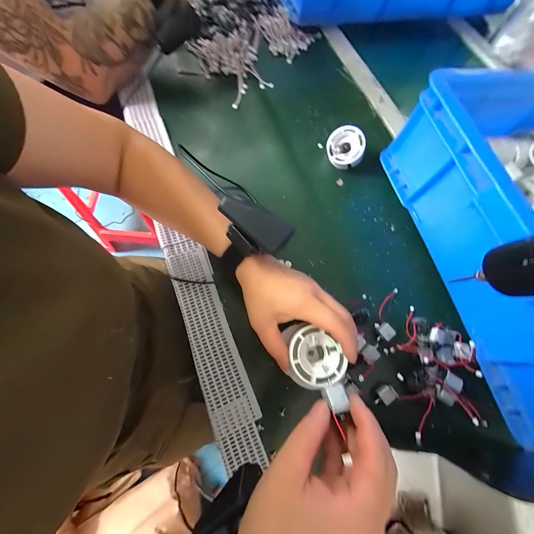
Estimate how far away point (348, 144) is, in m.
0.352
